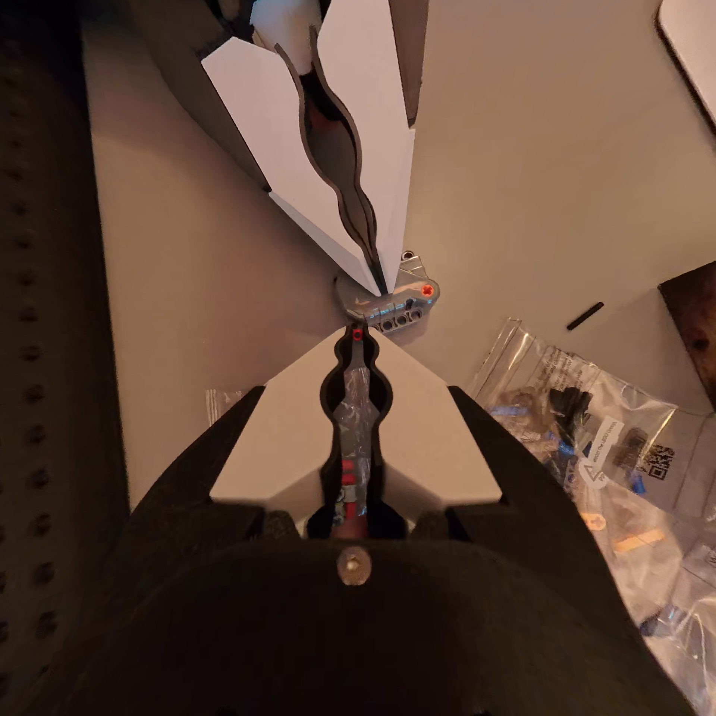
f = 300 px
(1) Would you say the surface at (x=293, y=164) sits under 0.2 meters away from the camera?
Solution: Yes.
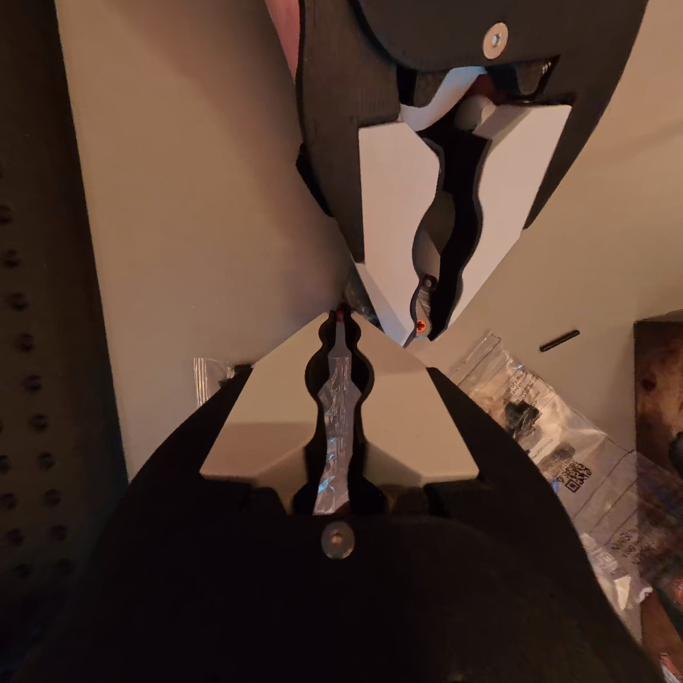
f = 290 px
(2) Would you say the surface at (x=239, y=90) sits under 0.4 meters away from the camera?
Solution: Yes.
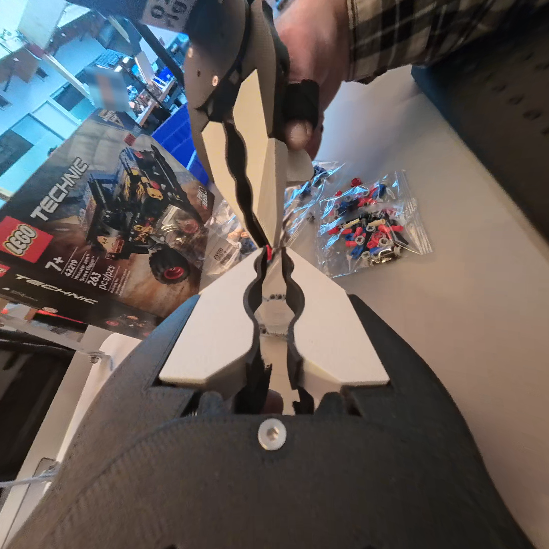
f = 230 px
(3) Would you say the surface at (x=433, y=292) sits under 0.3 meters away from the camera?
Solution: Yes.
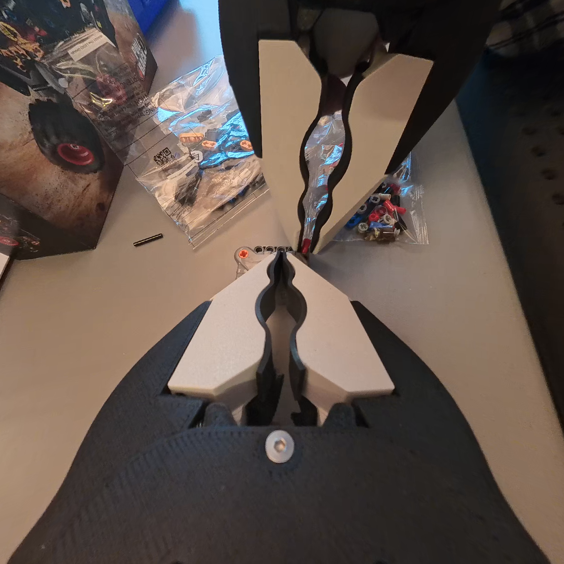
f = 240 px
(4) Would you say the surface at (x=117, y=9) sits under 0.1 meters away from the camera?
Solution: No.
